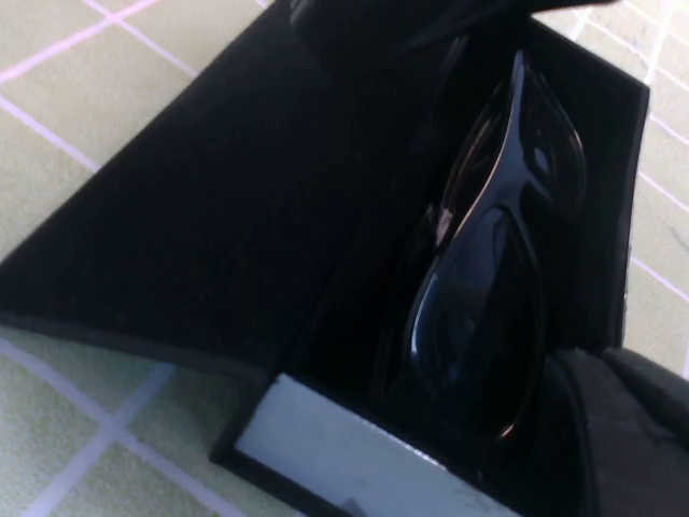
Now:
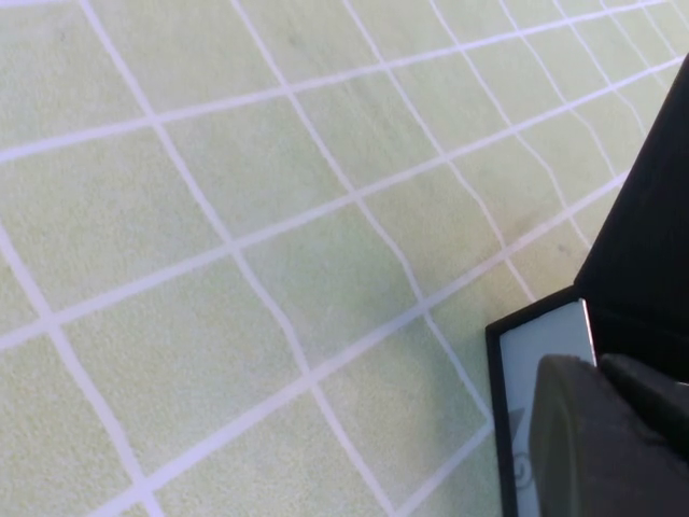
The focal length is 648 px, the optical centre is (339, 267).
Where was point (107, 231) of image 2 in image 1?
out of view
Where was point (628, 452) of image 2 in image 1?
on the gripper
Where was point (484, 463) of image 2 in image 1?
out of view
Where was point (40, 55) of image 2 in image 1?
out of view
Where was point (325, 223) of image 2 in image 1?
out of view
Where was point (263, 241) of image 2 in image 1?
out of view
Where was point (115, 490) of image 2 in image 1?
out of view
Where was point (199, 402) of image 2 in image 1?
out of view
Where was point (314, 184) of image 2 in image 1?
out of view
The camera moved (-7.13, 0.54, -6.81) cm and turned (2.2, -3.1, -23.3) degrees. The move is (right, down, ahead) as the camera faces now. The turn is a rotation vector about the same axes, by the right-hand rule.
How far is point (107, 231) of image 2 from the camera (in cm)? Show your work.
In image 1: out of view, so can't triangulate
Estimated depth ≈ 15.2 cm
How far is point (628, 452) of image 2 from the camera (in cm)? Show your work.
In image 1: it moves with the camera, so can't triangulate
Estimated depth ≈ 8.0 cm
